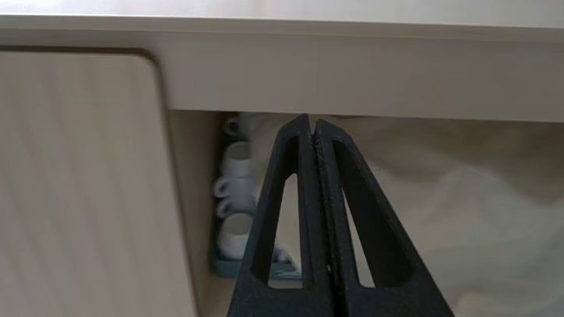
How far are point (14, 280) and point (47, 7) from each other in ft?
1.387

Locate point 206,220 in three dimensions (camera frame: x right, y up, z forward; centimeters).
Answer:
(-11.6, -9.5, 77.9)

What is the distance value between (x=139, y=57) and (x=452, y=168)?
1.553 ft

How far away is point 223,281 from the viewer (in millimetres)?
837

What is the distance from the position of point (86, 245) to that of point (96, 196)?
9.7cm

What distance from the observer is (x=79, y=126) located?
21.10 inches

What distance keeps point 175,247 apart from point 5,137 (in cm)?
23.9

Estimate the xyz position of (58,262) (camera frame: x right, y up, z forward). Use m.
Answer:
(-0.304, -0.141, 0.682)

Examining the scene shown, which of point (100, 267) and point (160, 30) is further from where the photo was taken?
point (100, 267)

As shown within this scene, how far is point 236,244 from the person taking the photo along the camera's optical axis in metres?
0.819

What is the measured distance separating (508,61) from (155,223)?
0.431m

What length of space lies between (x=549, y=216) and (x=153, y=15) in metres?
0.599

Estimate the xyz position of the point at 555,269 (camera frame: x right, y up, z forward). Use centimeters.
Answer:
(39.8, -16.2, 74.6)

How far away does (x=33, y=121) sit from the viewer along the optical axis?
1.750ft

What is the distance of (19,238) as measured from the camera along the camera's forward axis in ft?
2.147

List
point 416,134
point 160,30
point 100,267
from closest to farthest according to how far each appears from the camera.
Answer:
1. point 160,30
2. point 100,267
3. point 416,134

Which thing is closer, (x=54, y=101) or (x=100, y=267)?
(x=54, y=101)

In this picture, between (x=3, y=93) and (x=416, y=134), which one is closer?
(x=3, y=93)

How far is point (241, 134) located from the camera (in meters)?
0.859

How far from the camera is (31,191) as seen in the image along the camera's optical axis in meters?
0.598

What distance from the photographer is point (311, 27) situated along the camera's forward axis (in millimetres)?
463

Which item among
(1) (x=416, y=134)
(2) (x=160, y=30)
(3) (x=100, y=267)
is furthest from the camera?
(1) (x=416, y=134)

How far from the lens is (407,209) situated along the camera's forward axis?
0.751 metres
